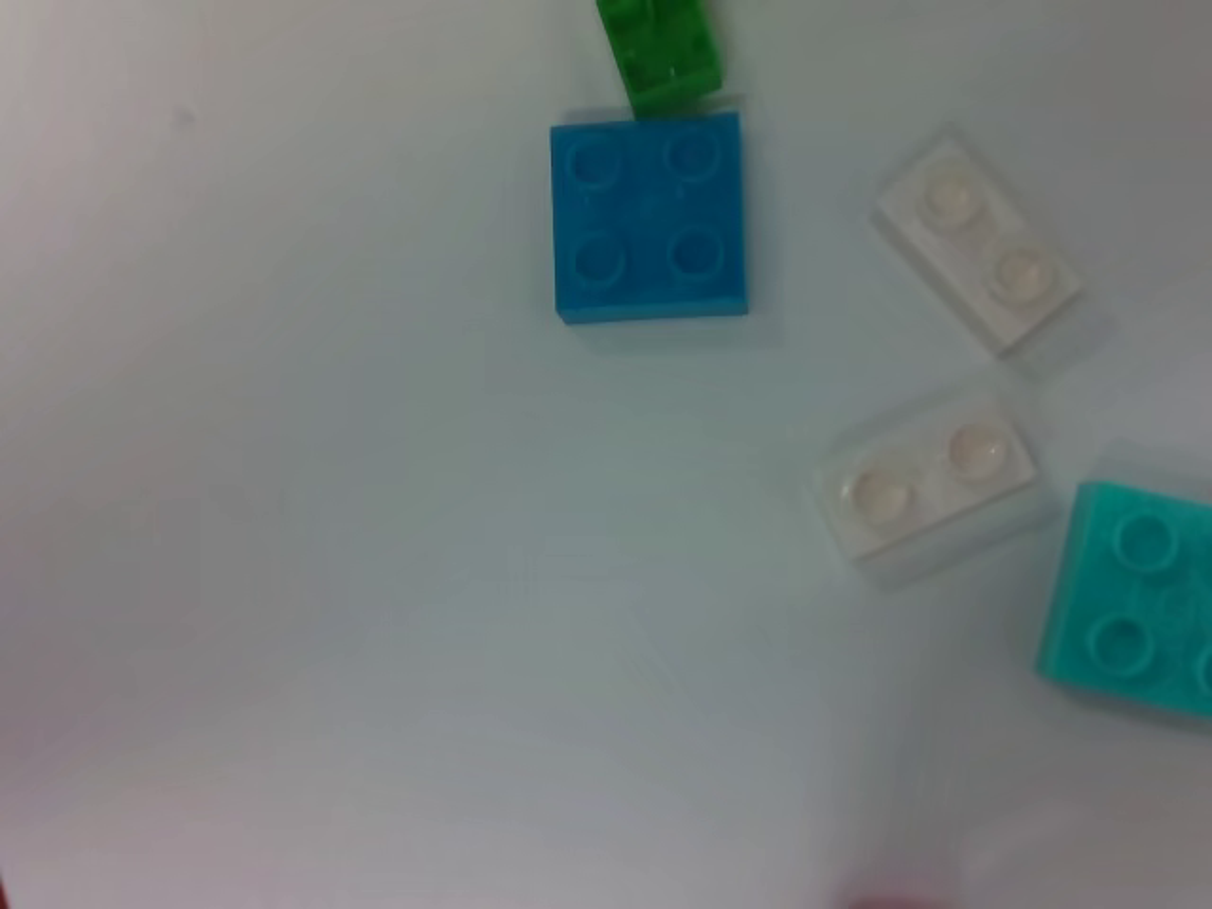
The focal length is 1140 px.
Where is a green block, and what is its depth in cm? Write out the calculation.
Pixel: (663, 42)
Edges: (618, 62), (712, 30)
Apparent size = √((712 − 618)² + (62 − 30)²) = 99 px
Real size ≈ 1.6 cm
Distance from the camera = focal length × real size ÷ apparent size = 1140 × 1.6 ÷ 99 = 18.4 cm
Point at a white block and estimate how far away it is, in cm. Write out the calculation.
Pixel: (944, 213)
Edges: (907, 171), (1041, 323)
Apparent size = √((1041 − 907)² + (323 − 171)²) = 203 px
Real size ≈ 3.2 cm
Distance from the camera = focal length × real size ÷ apparent size = 1140 × 3.2 ÷ 203 = 18.0 cm
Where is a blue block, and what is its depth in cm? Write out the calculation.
Pixel: (646, 194)
Edges: (645, 123), (652, 317)
Apparent size = √((652 − 645)² + (317 − 123)²) = 194 px
Real size ≈ 3.1 cm
Distance from the camera = focal length × real size ÷ apparent size = 1140 × 3.1 ÷ 194 = 18.2 cm
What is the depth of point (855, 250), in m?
0.189
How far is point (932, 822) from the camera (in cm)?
18.2
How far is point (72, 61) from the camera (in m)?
0.205
